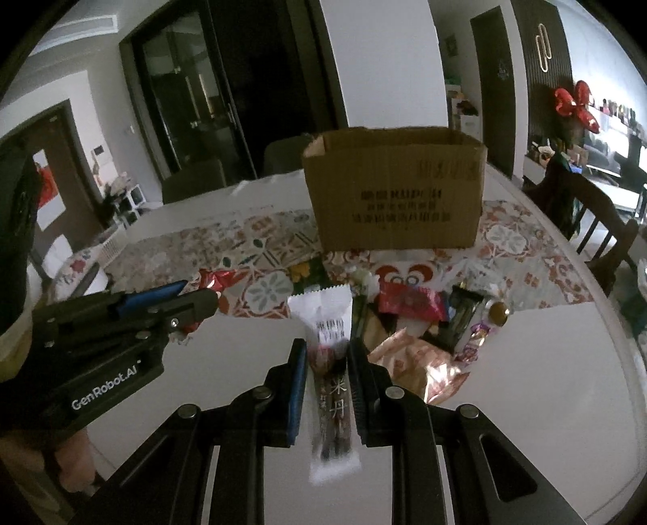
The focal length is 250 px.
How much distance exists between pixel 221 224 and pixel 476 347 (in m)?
0.577

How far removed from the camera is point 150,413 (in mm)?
214

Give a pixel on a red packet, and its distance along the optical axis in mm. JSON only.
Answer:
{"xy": [409, 303], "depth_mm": 251}

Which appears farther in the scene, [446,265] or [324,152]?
[324,152]

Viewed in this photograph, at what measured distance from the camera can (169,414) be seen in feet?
0.699

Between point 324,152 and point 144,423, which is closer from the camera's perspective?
point 144,423

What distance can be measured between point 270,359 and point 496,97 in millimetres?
3439

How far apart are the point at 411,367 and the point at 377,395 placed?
12.0 cm

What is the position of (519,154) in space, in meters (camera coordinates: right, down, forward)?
(1.993, -1.286, 1.773)

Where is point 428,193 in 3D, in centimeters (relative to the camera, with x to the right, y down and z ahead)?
(12.4, -10.5, 27.8)

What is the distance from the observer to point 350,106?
3.842 ft

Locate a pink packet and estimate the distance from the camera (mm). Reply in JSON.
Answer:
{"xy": [421, 364], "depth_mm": 179}

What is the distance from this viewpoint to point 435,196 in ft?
0.914

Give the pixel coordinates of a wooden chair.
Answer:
[610,209]

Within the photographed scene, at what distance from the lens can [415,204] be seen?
0.292m

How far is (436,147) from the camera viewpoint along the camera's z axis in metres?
0.235

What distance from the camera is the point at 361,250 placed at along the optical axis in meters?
0.367

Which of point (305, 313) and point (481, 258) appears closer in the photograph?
point (305, 313)

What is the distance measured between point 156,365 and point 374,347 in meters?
0.195

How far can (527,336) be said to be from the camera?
7.93 inches
